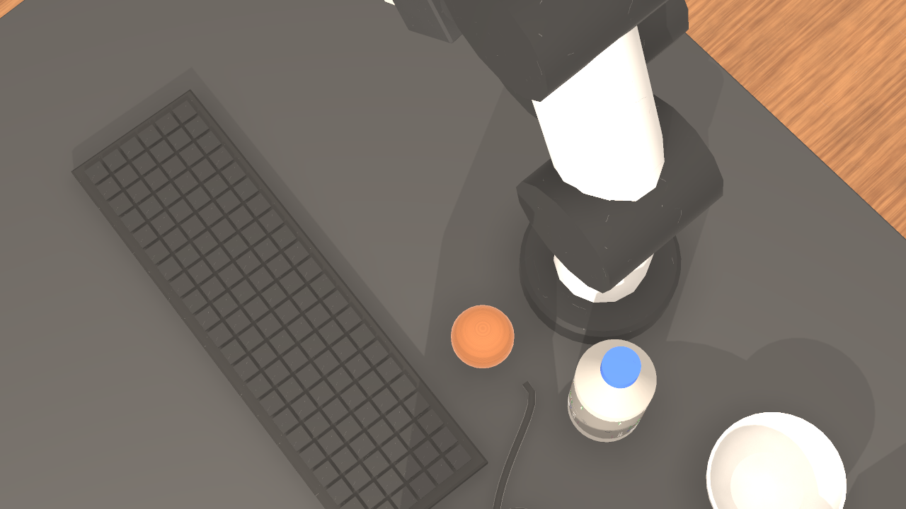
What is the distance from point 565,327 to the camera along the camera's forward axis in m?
1.232

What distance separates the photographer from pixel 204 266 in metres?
1.268

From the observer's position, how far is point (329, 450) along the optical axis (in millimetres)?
1216

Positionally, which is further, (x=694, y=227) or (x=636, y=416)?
(x=694, y=227)

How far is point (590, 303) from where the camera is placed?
123.5cm

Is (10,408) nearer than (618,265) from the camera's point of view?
No

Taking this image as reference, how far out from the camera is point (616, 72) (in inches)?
37.19

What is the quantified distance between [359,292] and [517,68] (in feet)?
1.344

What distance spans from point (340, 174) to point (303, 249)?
84mm

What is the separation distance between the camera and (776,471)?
122.0cm

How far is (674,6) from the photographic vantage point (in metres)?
1.019

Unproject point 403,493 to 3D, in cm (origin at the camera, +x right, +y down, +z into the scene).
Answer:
(-4.1, 19.8, 120.4)

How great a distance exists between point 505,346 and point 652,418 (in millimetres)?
142

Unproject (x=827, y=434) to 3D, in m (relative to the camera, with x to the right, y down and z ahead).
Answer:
(0.317, 0.152, 1.233)

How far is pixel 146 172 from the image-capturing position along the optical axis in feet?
4.255

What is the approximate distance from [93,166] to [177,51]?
0.138 m

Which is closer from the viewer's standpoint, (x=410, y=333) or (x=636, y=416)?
(x=636, y=416)

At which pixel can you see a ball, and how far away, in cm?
[482,336], 120.8 cm
